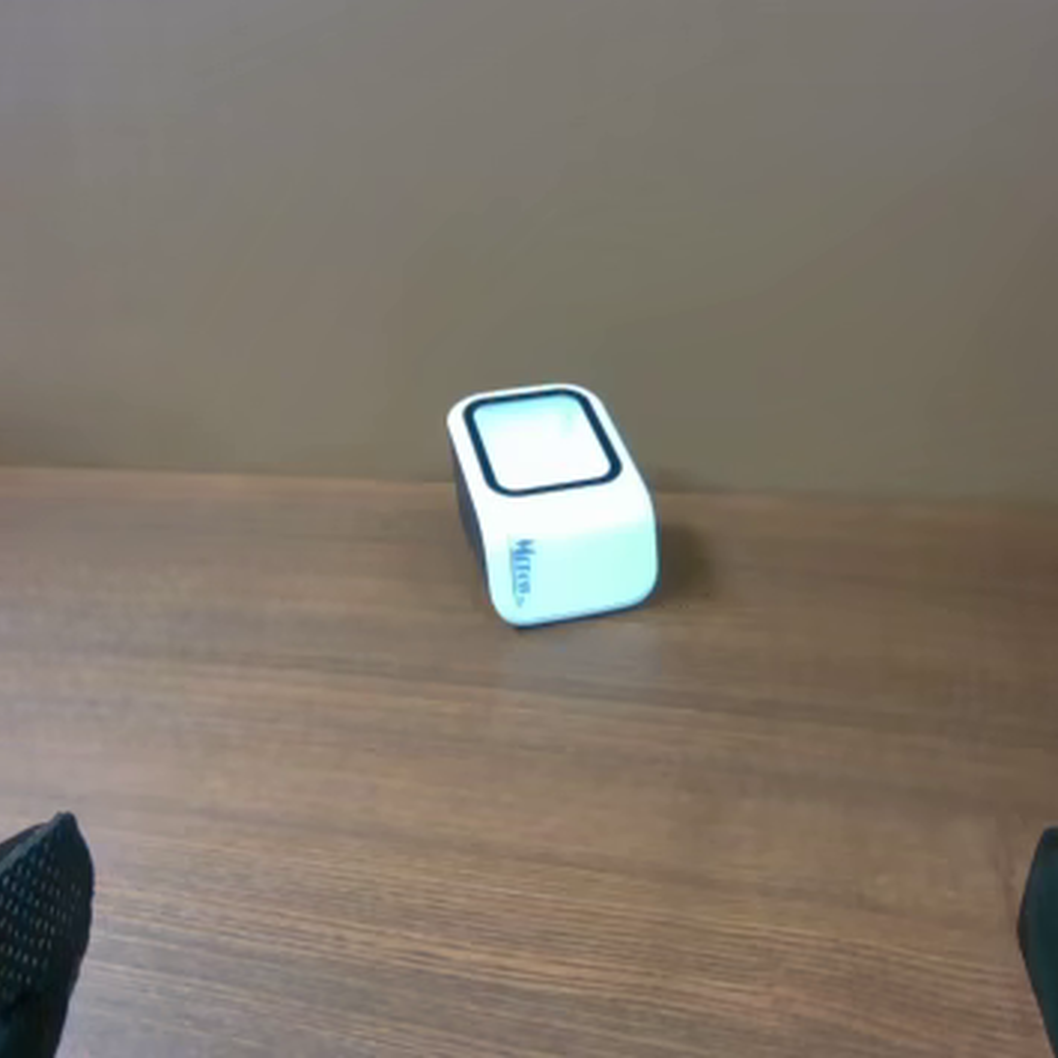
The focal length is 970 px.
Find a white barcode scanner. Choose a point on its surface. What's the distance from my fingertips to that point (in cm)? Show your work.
Where the fingertips would meet: pixel (554, 874), depth ≈ 9.5 cm
White barcode scanner: pixel (555, 502), depth ≈ 48.3 cm
Forward = object depth - fingertip depth = 48.3 - 9.5 = 38.8 cm
Right of the fingertips ≈ 0.0 cm
Down from the fingertips ≈ -4.3 cm
Straight-line distance = sqrt(forward^2 + right^2 + down^2) = sqrt(38.8^2 + 0.0^2 + (-4.3)^2) = 39.0 cm
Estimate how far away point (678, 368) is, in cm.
59.7
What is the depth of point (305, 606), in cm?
52.5
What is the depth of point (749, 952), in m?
0.31
